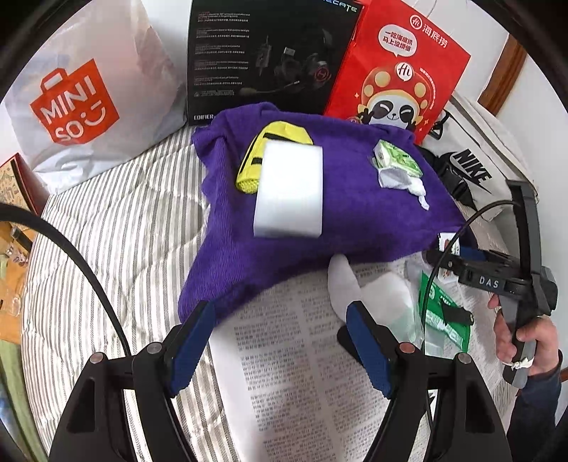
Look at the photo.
**Question:** At what distance from the camera does the spot at pixel (192, 332) appear?
**Answer:** Its depth is about 83 mm.

**Question:** At what distance from the camera does the spot at pixel (209, 416) appear?
**Answer:** Its depth is about 117 mm.

**Question:** At what distance from the camera does the spot at pixel (298, 81) appear?
**Answer:** Its depth is about 238 mm.

**Question:** At what distance from the camera does the spot at pixel (339, 188) appear?
**Answer:** Its depth is about 245 mm.

**Question:** At what distance from the camera does the spot at pixel (211, 421) appear?
**Answer:** Its depth is about 115 mm.

**Question:** At what distance from the camera does the spot at pixel (166, 408) appear?
**Answer:** Its depth is about 44 mm.

**Question:** Camera distance of the spot at pixel (281, 320)?
**Answer:** 165 mm or so.

